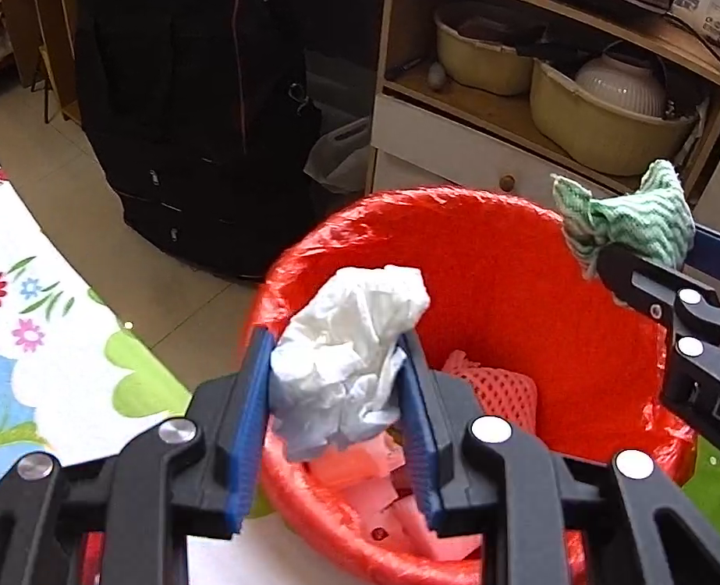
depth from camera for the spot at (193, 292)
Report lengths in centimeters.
106.7
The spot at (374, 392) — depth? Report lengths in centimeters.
10.4
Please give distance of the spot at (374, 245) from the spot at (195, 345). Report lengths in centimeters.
77.2
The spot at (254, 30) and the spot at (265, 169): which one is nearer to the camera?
spot at (254, 30)
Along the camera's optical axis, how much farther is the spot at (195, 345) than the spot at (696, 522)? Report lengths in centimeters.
92.6
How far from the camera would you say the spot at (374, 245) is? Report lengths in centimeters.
31.1
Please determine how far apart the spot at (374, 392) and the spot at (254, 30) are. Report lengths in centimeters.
73.2
